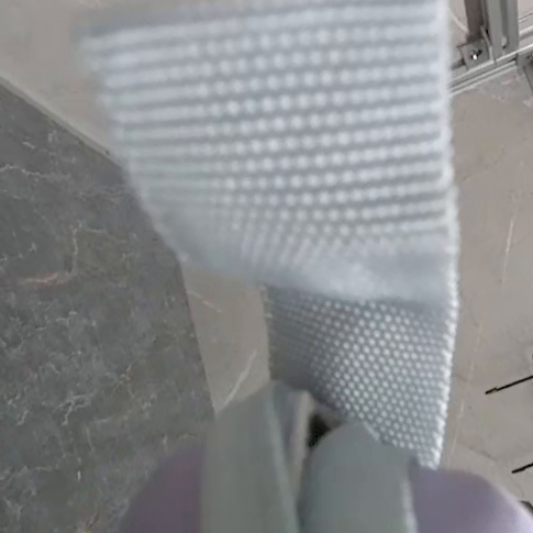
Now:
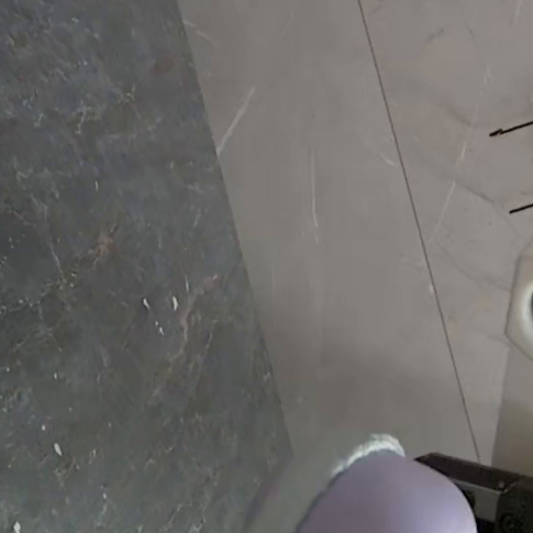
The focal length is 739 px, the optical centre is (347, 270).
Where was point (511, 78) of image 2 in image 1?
[503, 335]
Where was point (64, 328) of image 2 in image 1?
out of view
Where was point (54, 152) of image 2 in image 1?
[37, 447]
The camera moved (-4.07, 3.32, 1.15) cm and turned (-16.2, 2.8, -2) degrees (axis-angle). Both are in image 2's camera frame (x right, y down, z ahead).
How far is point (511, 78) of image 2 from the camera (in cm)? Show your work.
In image 1: (503, 335)
Lens distortion: small, but non-square pixels can throw off triangulation
Estimated depth ≈ 76.3 cm
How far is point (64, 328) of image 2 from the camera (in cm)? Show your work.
In image 1: out of view, so can't triangulate
Estimated depth ≈ 43.0 cm
